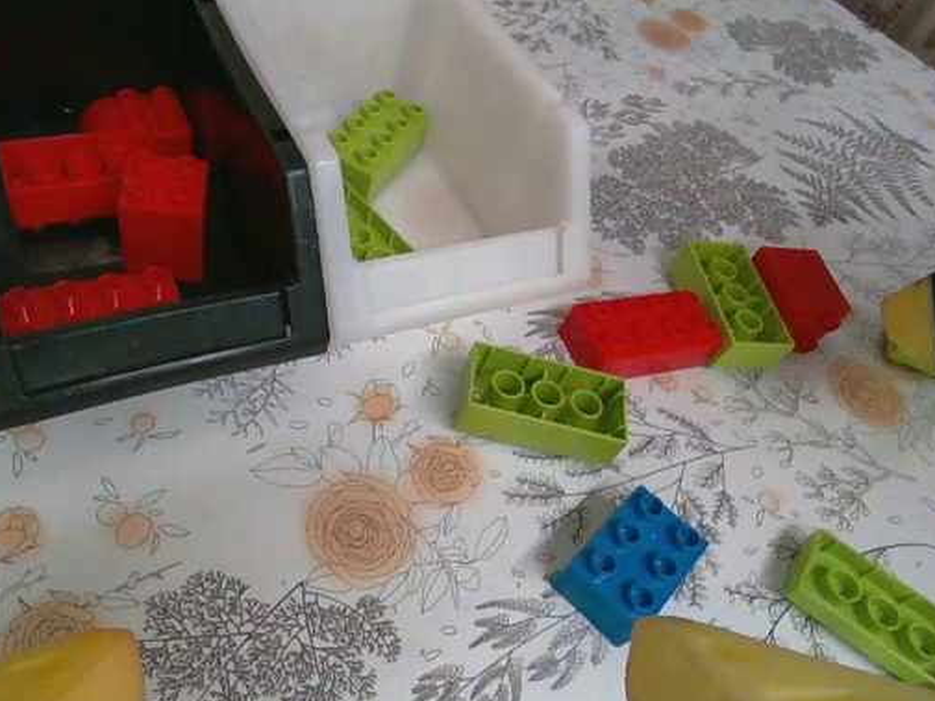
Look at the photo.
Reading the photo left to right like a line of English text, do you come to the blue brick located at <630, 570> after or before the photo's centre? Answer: After.
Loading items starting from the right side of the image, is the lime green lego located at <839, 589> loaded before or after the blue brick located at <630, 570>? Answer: Before.
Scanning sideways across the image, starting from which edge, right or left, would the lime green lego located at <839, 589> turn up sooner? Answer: Right.
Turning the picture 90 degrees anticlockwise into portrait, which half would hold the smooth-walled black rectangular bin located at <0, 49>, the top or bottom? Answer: Bottom.
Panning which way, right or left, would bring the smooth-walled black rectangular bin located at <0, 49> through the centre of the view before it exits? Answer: Left.
